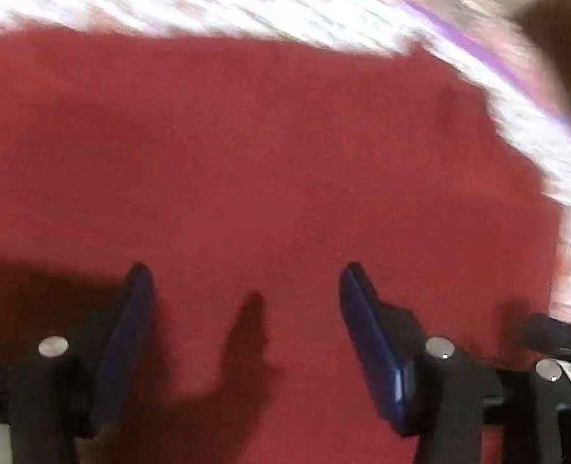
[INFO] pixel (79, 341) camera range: 7.7 centimeters
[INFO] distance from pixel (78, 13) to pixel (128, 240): 13.3 centimeters
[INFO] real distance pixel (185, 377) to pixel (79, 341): 10.5 centimeters
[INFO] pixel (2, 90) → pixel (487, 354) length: 38.0 centimeters
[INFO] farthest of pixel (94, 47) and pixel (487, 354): pixel (487, 354)
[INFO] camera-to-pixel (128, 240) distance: 16.5 centimeters
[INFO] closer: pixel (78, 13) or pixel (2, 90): pixel (2, 90)
